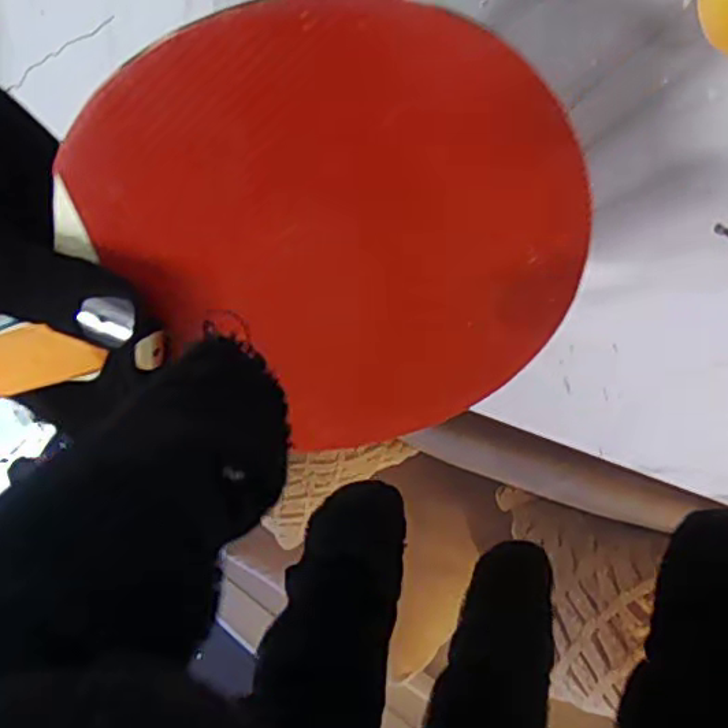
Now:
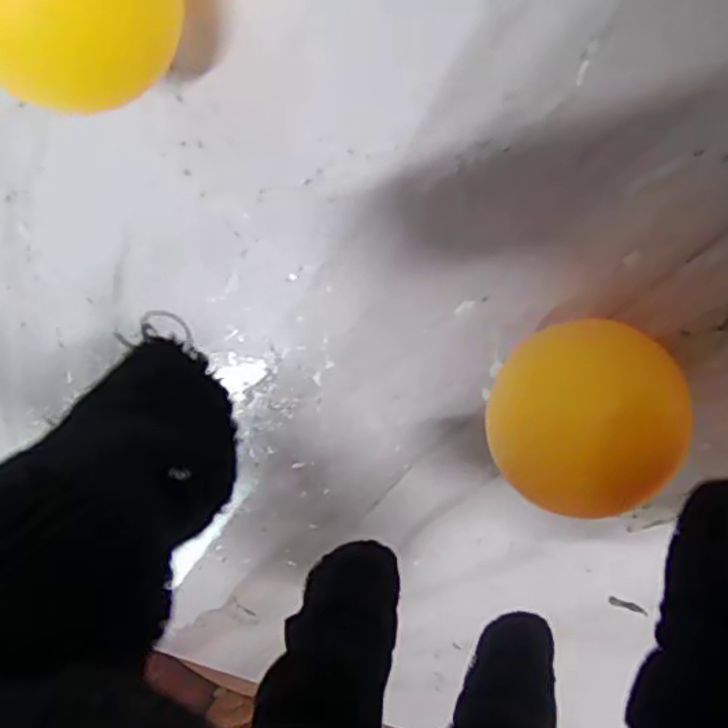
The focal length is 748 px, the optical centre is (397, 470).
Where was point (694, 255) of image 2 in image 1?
out of view
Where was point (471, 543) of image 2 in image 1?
[619, 170]
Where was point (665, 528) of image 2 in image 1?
out of view
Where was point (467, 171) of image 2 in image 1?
out of view
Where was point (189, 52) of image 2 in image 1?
out of view
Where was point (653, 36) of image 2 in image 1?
out of view
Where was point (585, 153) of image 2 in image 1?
out of view
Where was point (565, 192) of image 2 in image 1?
out of view
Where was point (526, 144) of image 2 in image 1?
out of view
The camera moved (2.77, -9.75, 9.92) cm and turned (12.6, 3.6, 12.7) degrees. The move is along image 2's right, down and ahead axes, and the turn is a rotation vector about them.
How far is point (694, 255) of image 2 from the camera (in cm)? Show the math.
Same point in image 1: out of view, so can't triangulate
Depth by eye ≈ 13.3 cm
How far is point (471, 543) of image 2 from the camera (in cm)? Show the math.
Same point in image 1: (619, 170)
Lens distortion: small
With the camera's turn undone = (619, 170) rotated by (-12.6, -3.6, -12.7) degrees = (508, 317)
Parallax in y = 317 − 543 = -226 px
Pixels from centre = 317 − 470 = -153 px
Depth = (focal length × move down − pixels from centre × move ahead) / parallax = (748 × (-9.75) − (-153) × 9.92) / (-226) = (-7293 − (-1517.76)) / (-226) = -5775.24 / (-226) = 25.6 cm
